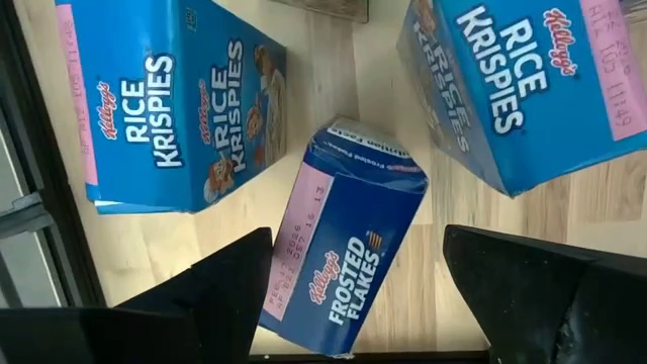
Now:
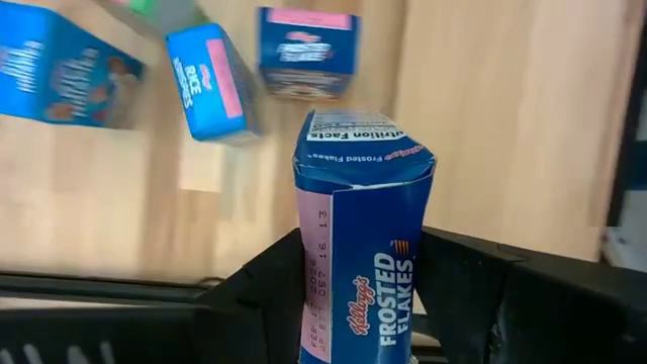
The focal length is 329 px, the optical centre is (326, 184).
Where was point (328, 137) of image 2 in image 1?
moved
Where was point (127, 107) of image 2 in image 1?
[280, 124]
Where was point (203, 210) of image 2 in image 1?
[410, 253]
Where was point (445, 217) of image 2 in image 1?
out of view
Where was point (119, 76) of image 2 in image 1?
[269, 78]
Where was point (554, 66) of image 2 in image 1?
out of view
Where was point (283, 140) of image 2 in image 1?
hidden
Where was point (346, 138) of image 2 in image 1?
moved
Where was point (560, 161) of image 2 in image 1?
out of view
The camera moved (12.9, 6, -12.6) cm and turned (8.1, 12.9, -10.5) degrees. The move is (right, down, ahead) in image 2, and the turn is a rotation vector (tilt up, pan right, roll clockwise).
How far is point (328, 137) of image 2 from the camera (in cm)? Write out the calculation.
Match in image 1: it moved, so can't triangulate
Depth ≈ 10.5 cm
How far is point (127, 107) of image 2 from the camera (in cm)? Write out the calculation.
Match in image 1: (280, 124)
Lens distortion: small
With the camera's turn undone = (280, 124) rotated by (-8.1, -12.9, 10.5) degrees = (211, 155)
Disparity in x = 211 - 127 = 84 px
Pixels from centre = 211 - 326 = -115 px
Depth = (focal length · move right - pixels from centre · move ahead) / disparity = (329 · 12.9 - (-115) · (-12.6)) / 84 = (4244.1 - 1449) / 84 = 2795.1 / 84 = 33.3 cm
